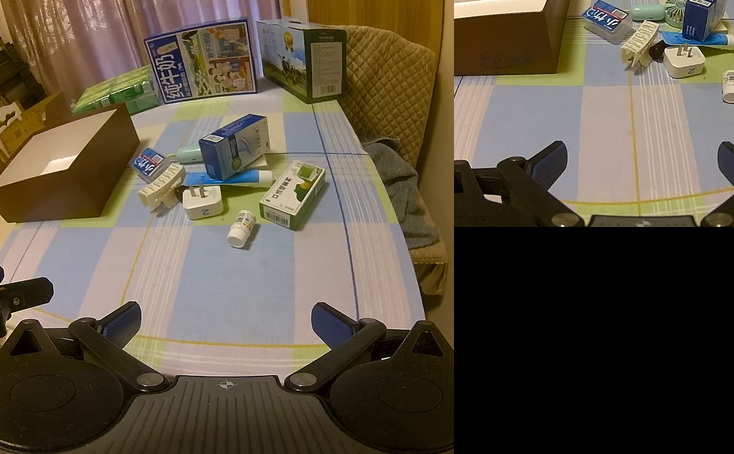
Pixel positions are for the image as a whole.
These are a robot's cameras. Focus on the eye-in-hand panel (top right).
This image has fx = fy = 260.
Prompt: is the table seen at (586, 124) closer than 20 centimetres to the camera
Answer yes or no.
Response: No.

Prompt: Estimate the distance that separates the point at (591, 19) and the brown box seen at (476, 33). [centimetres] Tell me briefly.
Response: 21 centimetres or so.

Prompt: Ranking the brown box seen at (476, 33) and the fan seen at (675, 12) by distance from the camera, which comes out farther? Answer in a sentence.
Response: The fan is the farther one.

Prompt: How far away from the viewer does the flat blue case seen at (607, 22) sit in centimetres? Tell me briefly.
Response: About 44 centimetres from the camera.

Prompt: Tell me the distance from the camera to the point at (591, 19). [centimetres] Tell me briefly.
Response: 45 centimetres.

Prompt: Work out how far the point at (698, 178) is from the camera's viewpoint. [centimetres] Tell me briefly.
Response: Somewhere near 30 centimetres.

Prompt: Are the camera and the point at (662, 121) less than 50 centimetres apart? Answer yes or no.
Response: Yes.

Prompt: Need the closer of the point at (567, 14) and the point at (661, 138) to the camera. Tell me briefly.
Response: The point at (661, 138), I think.

